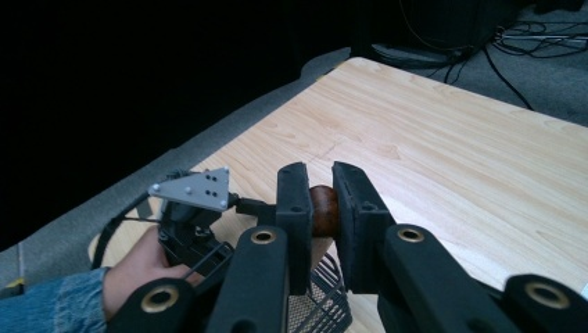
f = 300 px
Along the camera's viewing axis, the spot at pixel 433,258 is 6 cm out.
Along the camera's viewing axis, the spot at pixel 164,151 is 149 cm out.
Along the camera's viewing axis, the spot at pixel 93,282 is 32 cm out.
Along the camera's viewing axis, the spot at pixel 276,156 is 49 cm out.
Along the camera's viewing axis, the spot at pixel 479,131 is 42 cm out.
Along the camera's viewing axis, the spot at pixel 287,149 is 49 cm out.
